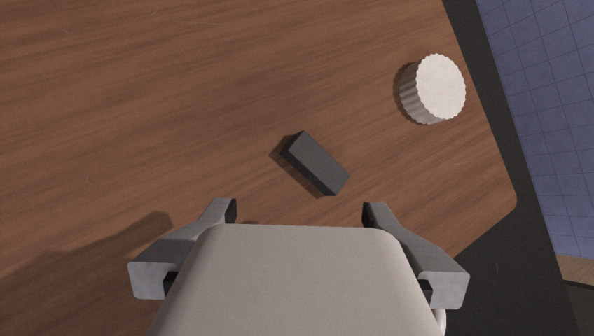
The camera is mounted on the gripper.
depth of pixel x=345, y=174
Answer in inches.
=> 9.1
What's the depth to pixel x=171, y=213 (inches)?
=> 7.9
Give me the direct distance from the cap at pixel x=432, y=89 to pixel x=171, y=213. Answer in inches.
=> 9.1
Pixel x=478, y=115 or the block at pixel x=315, y=164: which one is nearer the camera?
=> block at pixel x=315, y=164
Depth of the cap at pixel x=432, y=89 from the viewer (inches)?
=> 10.6
